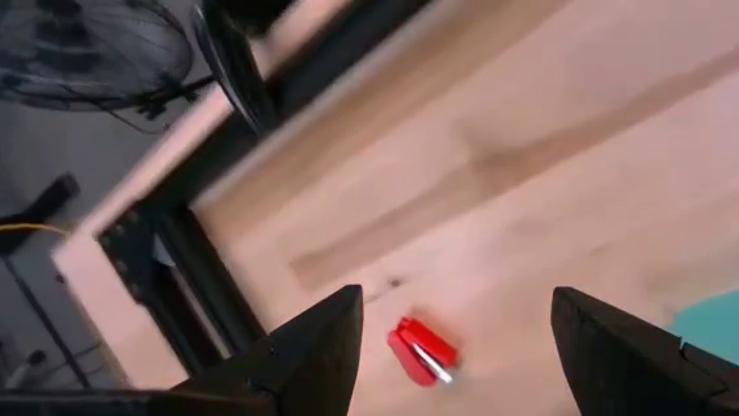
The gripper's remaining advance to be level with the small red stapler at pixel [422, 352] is 108 mm.
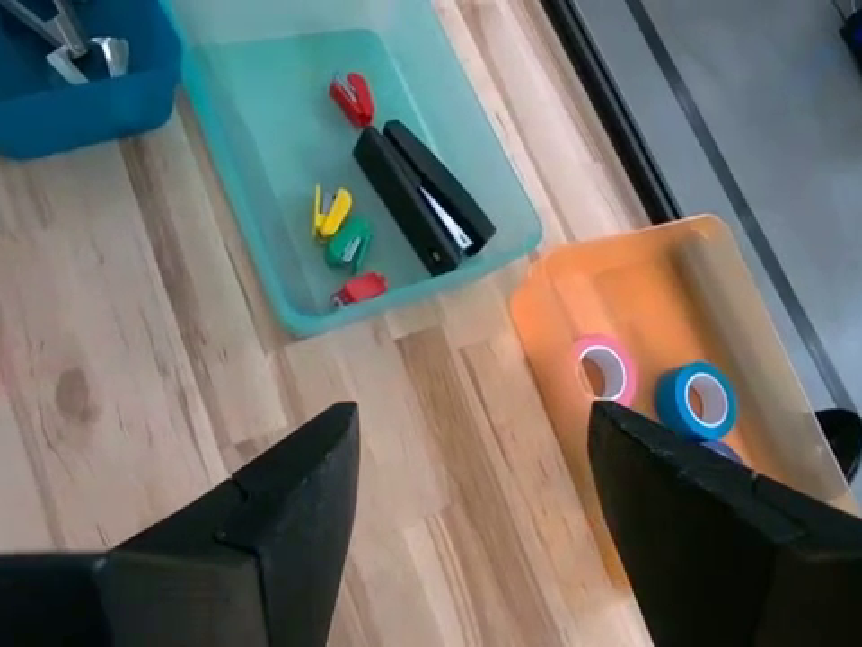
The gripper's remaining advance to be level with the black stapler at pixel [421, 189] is 339 mm.
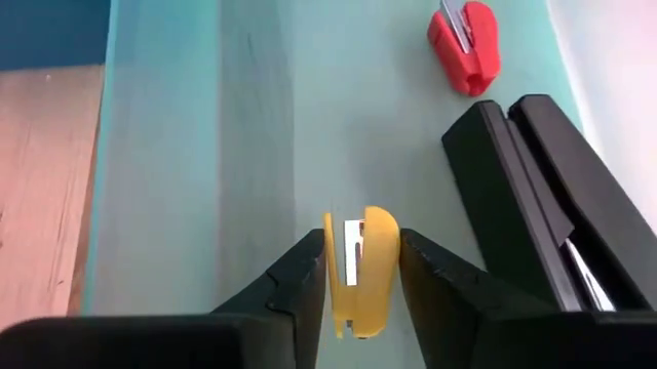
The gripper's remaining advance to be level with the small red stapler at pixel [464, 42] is 66 mm.
